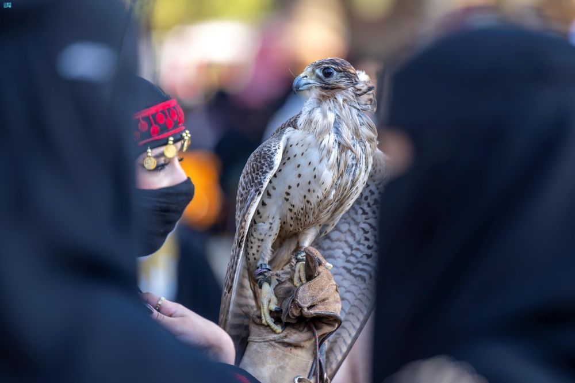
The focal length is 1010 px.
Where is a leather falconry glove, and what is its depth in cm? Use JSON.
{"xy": [299, 328], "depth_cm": 156.9}
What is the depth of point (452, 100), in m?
1.246
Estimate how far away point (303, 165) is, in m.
1.632
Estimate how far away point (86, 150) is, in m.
1.041
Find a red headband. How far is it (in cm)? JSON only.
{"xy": [158, 122], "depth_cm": 143.8}
